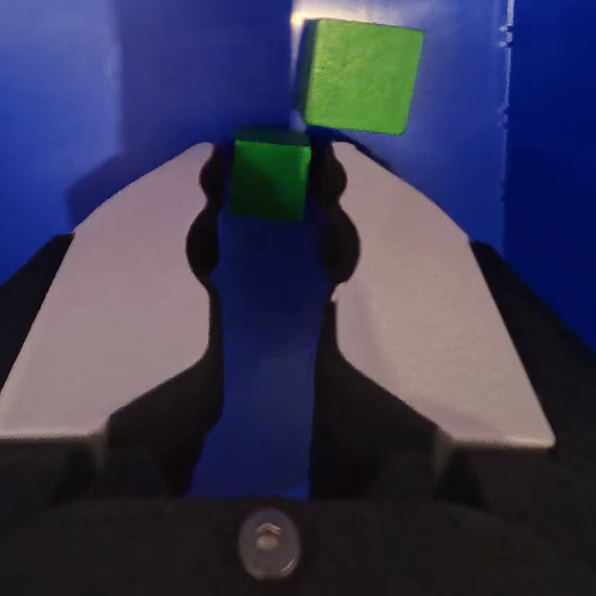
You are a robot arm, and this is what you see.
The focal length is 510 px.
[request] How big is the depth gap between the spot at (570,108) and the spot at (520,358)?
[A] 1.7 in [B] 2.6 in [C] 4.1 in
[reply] [A] 1.7 in
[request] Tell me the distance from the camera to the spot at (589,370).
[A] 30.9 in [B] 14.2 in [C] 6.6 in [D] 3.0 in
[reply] [D] 3.0 in
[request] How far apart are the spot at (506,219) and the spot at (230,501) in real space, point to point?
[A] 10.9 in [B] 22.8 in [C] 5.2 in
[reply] [C] 5.2 in
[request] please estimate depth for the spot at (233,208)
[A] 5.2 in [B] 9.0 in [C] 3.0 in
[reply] [A] 5.2 in
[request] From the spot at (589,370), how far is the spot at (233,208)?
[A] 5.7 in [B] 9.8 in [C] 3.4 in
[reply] [C] 3.4 in
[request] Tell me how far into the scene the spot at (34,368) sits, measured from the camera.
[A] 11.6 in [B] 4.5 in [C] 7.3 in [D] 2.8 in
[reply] [D] 2.8 in
